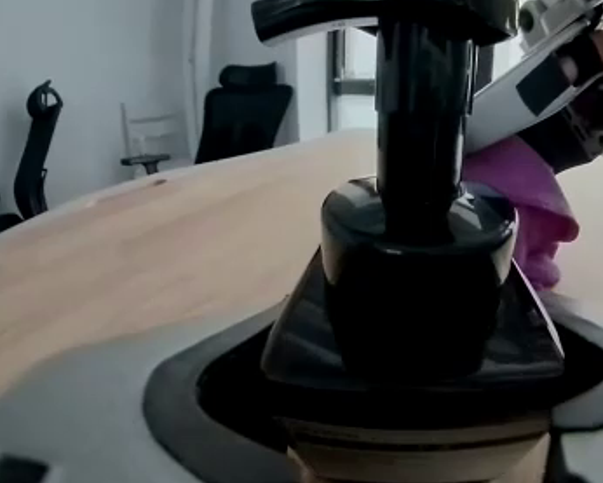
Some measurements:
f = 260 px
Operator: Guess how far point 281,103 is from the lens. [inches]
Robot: Approximately 49.2 in.
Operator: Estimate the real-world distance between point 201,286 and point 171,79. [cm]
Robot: About 203.3 cm apart.
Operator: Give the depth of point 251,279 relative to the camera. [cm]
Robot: 19.2 cm, roughly.
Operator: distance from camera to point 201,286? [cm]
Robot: The camera is 19.1 cm from point 201,286.
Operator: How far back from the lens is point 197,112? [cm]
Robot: Approximately 161.5 cm.
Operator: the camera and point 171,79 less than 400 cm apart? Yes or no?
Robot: Yes.
